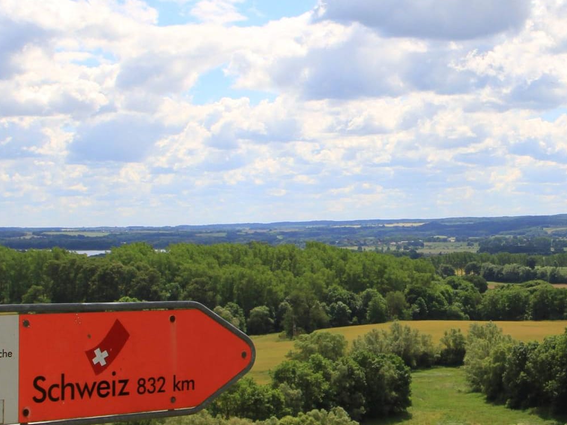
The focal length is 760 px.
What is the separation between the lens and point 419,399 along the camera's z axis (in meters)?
68.8

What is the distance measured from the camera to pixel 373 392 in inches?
2559

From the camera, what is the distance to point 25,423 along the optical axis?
428 centimetres

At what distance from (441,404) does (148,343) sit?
65.6m

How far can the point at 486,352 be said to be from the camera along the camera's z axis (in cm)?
7445

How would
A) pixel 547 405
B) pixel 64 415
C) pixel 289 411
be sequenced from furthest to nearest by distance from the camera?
pixel 547 405
pixel 289 411
pixel 64 415

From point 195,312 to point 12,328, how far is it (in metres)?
1.09

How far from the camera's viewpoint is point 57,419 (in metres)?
4.41

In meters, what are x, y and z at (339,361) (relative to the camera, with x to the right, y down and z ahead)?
(4.89, 13.04, 66.45)

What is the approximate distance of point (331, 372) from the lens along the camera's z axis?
64678 mm

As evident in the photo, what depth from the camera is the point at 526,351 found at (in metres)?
68.4

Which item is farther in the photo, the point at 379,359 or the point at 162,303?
the point at 379,359

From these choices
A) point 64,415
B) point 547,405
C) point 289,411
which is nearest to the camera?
point 64,415

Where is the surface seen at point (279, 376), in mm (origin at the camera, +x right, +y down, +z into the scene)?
(-255, 13276, 61688)

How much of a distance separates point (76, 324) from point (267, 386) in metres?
55.5

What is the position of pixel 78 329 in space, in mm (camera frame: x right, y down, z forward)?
(-1161, 668, 4449)

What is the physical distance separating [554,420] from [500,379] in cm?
809

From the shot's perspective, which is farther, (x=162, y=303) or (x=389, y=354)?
(x=389, y=354)

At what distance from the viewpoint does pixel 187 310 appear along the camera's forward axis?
191 inches

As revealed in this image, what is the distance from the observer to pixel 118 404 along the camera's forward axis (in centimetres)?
456

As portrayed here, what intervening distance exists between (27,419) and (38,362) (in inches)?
12.5

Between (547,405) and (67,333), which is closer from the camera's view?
(67,333)

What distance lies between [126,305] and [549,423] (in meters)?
63.1
